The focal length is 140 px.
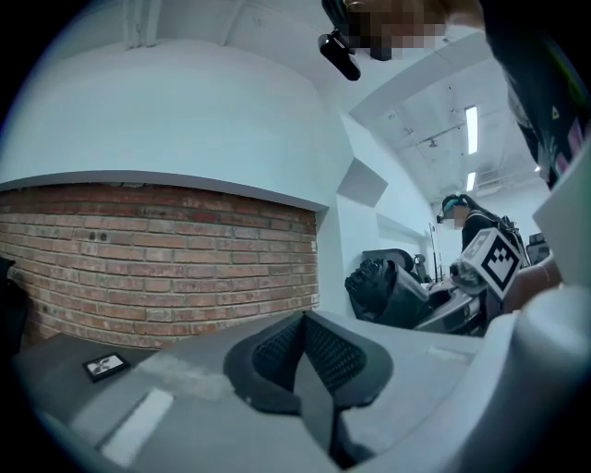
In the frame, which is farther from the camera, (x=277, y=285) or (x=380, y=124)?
(x=380, y=124)

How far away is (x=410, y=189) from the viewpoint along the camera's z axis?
1.766 m

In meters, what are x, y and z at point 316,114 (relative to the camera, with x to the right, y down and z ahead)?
(0.146, -0.954, 0.854)

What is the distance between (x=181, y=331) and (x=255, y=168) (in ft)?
2.408

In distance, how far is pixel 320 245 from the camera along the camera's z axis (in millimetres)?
792

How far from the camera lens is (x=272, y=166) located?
59.1 cm

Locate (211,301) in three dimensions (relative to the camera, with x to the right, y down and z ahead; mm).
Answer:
(-346, 257, 486)

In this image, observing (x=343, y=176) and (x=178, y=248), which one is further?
(x=343, y=176)

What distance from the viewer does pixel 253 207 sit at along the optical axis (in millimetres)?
652

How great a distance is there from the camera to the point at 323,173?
30.04 inches

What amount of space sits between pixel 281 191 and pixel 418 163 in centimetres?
320.6

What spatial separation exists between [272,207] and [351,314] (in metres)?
0.668

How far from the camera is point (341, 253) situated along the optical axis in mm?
665

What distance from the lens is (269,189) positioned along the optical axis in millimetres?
564

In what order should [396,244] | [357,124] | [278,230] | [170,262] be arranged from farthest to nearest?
[396,244]
[357,124]
[278,230]
[170,262]

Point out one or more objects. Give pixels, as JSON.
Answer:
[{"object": "umbrella", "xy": [375, 286]}]

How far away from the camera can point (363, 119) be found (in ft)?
2.745

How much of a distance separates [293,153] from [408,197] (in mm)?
1837
